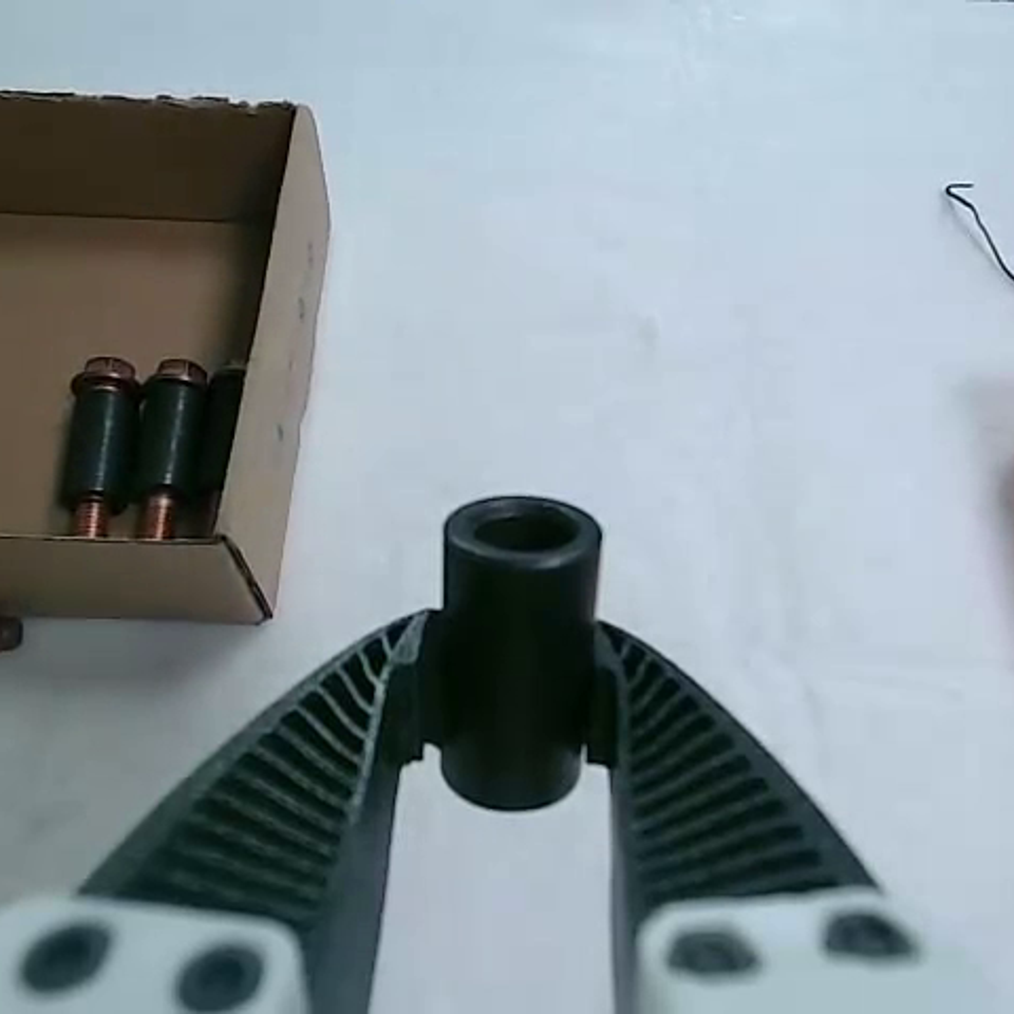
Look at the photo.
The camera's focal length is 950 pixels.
The length of the short black round sleeve is about 1.8 inches.
In this image, the depth of the short black round sleeve is roughly 4.8 inches.
To grasp the short black round sleeve, the gripper must open about 0.8 inches.
